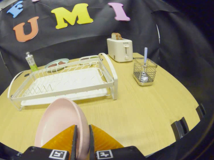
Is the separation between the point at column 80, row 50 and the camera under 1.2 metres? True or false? true
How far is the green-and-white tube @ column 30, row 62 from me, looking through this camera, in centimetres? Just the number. 47.1
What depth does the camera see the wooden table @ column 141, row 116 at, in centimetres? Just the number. 24.7
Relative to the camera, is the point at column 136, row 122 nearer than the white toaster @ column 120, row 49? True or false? true
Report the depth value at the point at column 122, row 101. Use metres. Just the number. 0.305
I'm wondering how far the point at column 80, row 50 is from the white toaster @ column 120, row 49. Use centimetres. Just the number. 40.8
